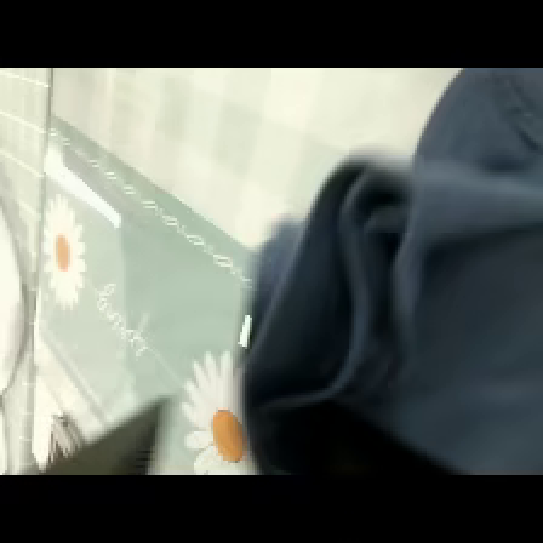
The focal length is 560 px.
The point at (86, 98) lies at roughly 51.7 cm from the camera.
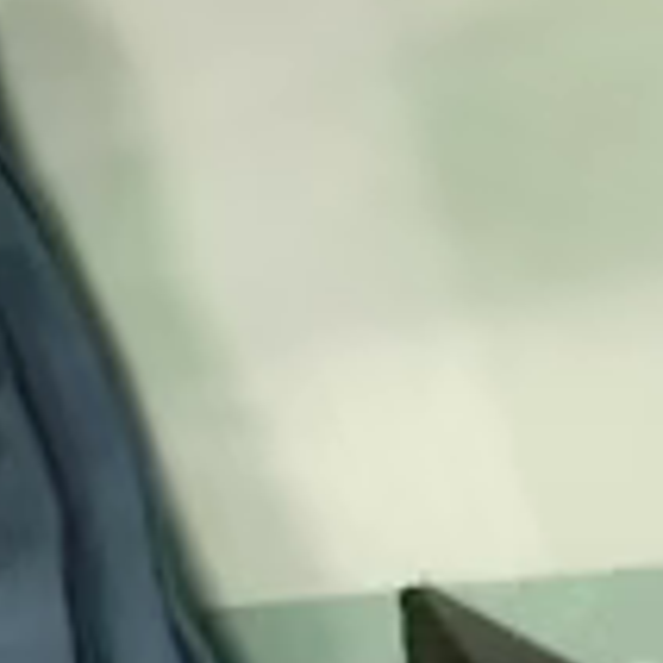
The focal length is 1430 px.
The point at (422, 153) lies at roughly 20.9 cm from the camera.
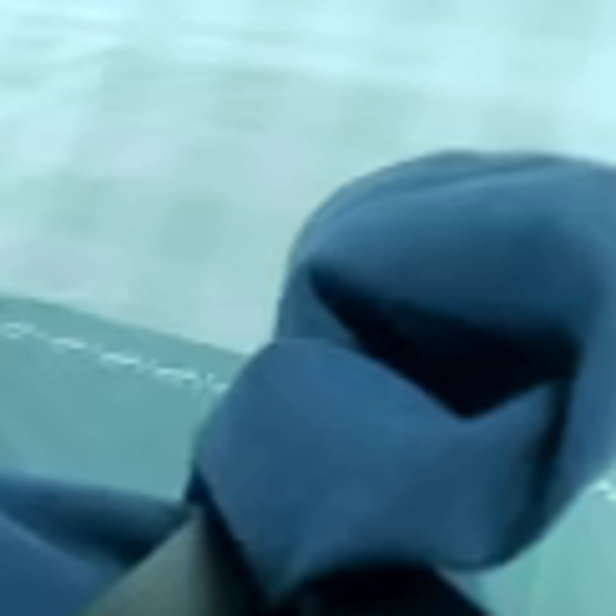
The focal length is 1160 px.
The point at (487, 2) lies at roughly 59.9 cm from the camera.
